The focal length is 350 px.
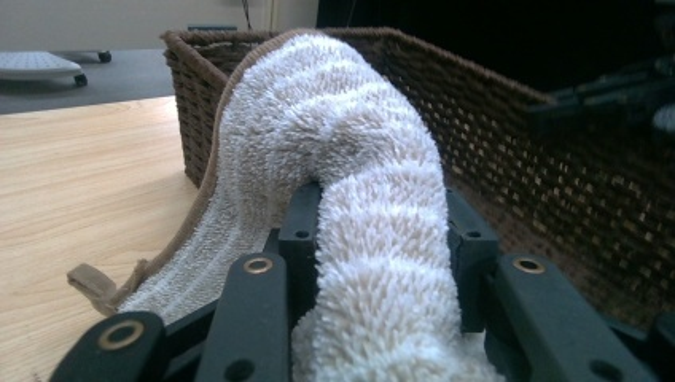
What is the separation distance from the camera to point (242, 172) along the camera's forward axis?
0.394 feet

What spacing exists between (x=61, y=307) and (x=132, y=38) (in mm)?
1440

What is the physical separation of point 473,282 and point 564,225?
294 mm

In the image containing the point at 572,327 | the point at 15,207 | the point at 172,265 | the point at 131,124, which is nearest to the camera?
the point at 572,327

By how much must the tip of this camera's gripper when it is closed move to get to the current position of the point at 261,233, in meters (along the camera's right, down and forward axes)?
(-0.038, 0.008, 0.015)

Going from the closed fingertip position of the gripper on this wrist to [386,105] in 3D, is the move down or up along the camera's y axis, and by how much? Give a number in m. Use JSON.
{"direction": "up", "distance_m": 0.031}

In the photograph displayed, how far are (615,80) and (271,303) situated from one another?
36.3 centimetres

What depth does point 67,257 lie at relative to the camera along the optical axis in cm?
22.5

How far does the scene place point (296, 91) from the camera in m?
0.102

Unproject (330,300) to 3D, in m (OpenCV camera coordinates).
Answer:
(-0.002, 0.023, 0.072)

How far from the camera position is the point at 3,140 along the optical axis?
306 millimetres

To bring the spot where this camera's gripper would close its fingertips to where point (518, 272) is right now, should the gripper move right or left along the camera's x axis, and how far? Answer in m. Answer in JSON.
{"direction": "right", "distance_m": 0.026}

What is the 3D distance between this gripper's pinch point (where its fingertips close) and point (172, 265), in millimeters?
85

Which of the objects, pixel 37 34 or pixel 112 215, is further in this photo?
pixel 37 34

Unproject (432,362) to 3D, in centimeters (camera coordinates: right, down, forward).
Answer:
(1.6, 3.0, 6.0)

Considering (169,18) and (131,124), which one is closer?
(131,124)

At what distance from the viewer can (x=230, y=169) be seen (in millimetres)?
127

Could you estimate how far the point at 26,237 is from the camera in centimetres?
23.1

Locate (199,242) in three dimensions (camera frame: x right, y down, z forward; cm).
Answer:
(-5.8, 2.1, 14.4)

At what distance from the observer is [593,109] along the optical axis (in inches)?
10.47

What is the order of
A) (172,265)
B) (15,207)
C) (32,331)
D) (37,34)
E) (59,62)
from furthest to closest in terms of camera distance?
(59,62) > (37,34) > (15,207) > (32,331) > (172,265)

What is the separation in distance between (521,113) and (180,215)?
1.012 ft

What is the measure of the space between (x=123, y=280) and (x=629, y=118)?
0.363 meters

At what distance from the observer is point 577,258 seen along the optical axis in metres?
0.308

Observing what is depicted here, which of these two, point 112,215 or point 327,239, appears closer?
point 327,239

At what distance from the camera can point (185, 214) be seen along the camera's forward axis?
10.89 inches

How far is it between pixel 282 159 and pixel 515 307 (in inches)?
2.72
